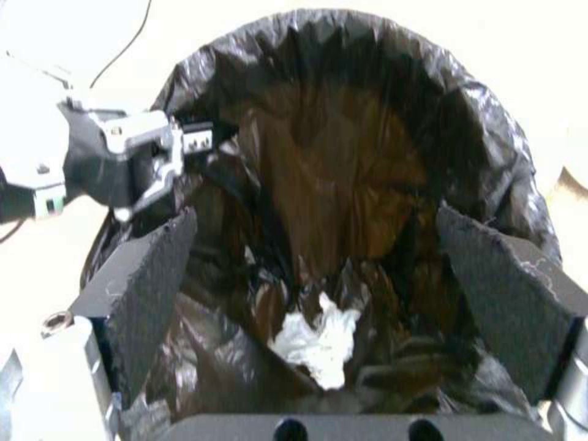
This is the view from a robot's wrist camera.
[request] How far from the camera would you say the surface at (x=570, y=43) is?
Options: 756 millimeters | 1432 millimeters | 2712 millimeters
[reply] 756 millimeters
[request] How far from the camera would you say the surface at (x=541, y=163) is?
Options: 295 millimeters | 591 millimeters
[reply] 591 millimeters
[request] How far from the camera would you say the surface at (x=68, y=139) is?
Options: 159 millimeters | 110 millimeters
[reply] 159 millimeters
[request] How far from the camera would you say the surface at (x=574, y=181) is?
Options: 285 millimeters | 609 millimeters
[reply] 609 millimeters
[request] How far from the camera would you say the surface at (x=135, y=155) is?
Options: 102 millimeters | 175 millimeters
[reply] 175 millimeters
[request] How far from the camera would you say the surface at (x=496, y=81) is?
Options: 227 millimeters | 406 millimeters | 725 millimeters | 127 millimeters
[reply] 725 millimeters
